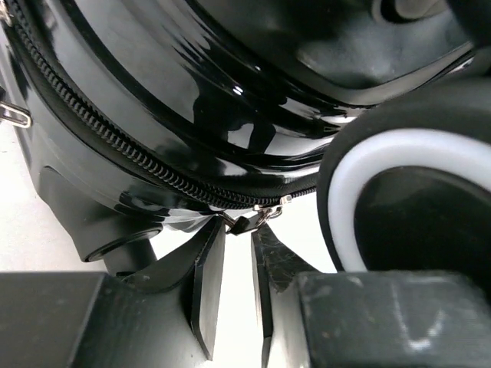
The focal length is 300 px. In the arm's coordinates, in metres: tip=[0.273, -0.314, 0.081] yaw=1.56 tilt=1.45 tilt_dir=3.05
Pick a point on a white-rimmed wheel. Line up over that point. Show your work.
White-rimmed wheel: at (406, 199)
Where the gripper would land: (235, 220)
Gap right in the image ≈ -0.019 m, ignoring height (the point only appears right of the landing spot because of the viewpoint)
Gap up in the image ≈ -0.036 m, ignoring height (the point only appears above the landing spot because of the viewpoint)
Image right, in the arm's axes = (cos(yaw), sin(yaw)) = (cos(1.56), sin(1.56)) = (0.011, 1.000)
Image up, in the arm's axes = (-sin(yaw), cos(yaw)) = (-1.000, 0.011)
Move = gap right × image right + gap up × image up = -0.019 × (0.011, 1.000) + (-0.036) × (-1.000, 0.011) = (0.036, -0.019) m
Goal = tip + move = (0.273, -0.314) + (0.036, -0.019) = (0.309, -0.333) m
Length of the move = √(0.036² + (-0.019)²) = 0.041 m
Lined up before the move (within 0.02 m)? 0.041 ≥ 0.02, so no
